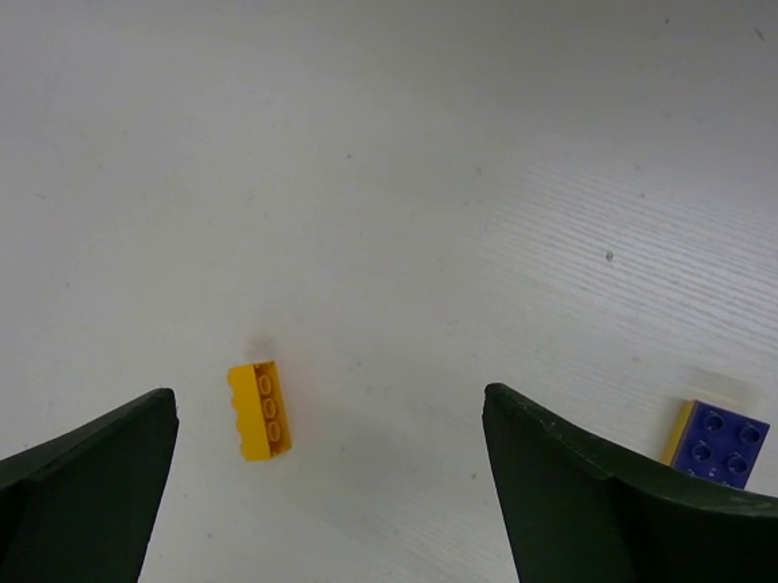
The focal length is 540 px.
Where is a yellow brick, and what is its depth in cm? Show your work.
Location: (260, 410)
Opposite edges: (250, 362), (268, 458)
Size in pixels = √((268 − 250)² + (458 − 362)²) = 98 px
Actual size ≈ 6.3 cm
Depth = focal length × actual size ÷ size in pixels = 540 × 6.3 ÷ 98 = 34.7 cm
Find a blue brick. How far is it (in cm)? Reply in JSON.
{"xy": [720, 444], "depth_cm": 26.3}
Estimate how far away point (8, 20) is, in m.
0.46
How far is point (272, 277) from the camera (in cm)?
37.7
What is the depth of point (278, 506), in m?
0.38
